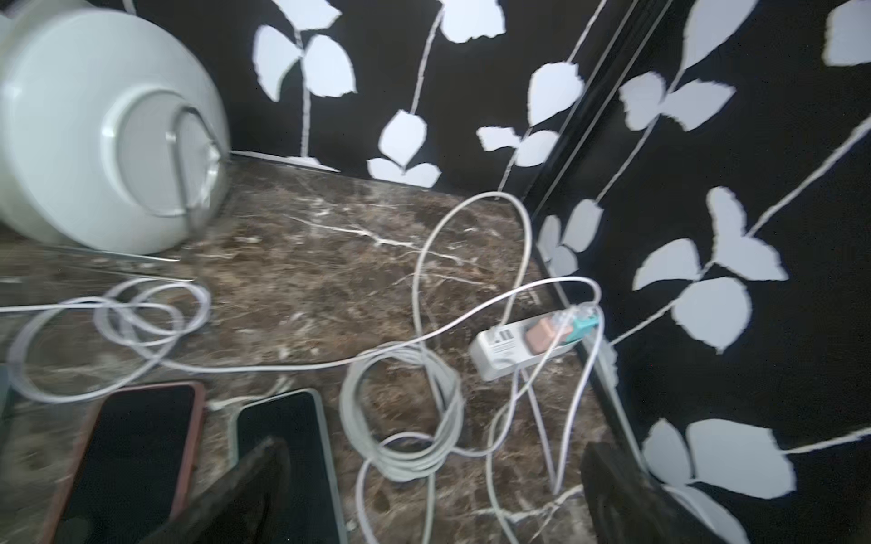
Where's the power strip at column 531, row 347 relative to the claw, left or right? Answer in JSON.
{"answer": "right"}
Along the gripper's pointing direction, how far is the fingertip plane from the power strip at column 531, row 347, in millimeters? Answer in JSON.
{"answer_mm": 236}
